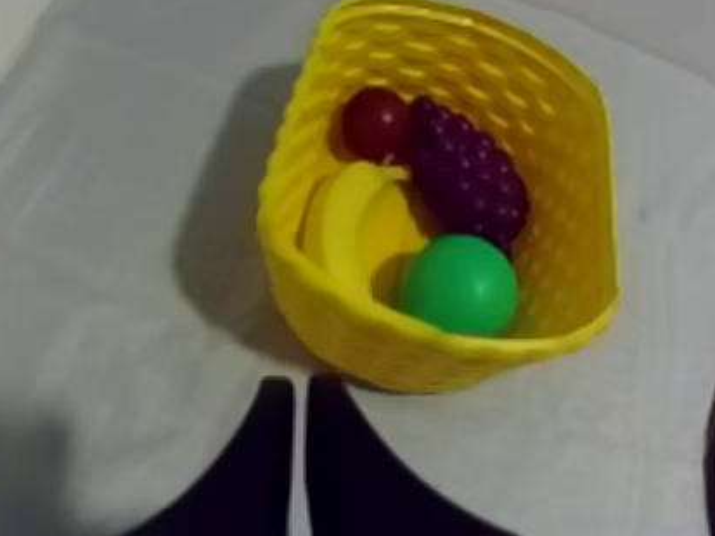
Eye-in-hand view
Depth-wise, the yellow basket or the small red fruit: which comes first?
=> Between the small red fruit and the yellow basket, the nearer to the camera turns out to be the yellow basket.
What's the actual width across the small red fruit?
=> The real-world width of the small red fruit is close to 4.7 centimetres.
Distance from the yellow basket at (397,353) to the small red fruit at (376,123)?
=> The segment joining the small red fruit and the yellow basket has a length of 18.6 centimetres.
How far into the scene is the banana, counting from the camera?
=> From where the picture was taken, the banana is about 40.3 centimetres away.
